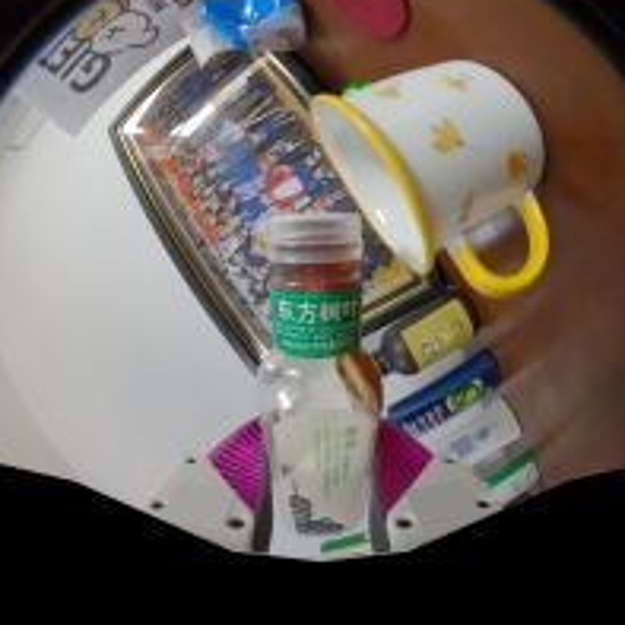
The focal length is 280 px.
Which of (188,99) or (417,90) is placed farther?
(188,99)

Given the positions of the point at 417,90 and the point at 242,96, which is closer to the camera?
the point at 417,90

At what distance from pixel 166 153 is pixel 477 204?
0.475m

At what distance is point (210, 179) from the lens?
14.53 inches

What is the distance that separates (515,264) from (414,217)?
15.7 centimetres

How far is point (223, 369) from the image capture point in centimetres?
53.3

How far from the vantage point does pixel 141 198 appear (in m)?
0.374

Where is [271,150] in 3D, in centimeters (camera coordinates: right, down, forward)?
(-5.9, -22.5, 33.7)

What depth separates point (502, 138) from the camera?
7.2cm

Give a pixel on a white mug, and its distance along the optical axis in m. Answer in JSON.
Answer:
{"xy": [448, 157], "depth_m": 0.074}

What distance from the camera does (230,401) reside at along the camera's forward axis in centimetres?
55.5

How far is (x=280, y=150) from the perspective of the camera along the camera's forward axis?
13.22 inches

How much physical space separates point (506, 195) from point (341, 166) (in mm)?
98

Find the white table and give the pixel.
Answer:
(77, 306)

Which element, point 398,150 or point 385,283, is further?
point 385,283

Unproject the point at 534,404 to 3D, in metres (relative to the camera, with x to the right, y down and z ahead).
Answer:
(0.259, 0.110, 0.230)

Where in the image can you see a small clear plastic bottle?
(315, 385)

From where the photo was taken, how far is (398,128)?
7.2cm

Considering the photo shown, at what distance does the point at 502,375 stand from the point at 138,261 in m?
0.668

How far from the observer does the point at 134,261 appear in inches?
18.77
